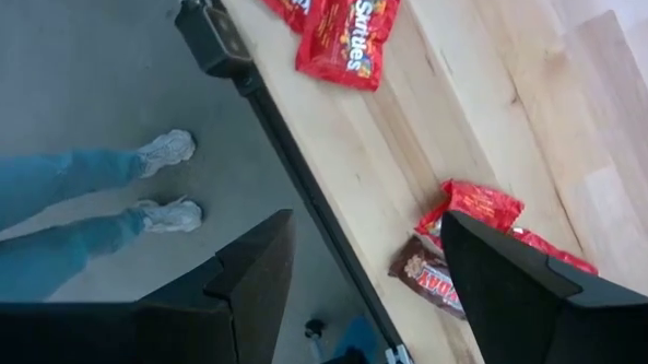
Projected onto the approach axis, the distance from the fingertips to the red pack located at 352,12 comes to two hundred ten millimetres.
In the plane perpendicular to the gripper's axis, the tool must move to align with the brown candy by fifty-three millimetres to the right and one hundred thirty millimetres down.
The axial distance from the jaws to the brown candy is one hundred fifty-seven millimetres.
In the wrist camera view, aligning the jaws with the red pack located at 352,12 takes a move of five millimetres to the left and seventy-three millimetres up.
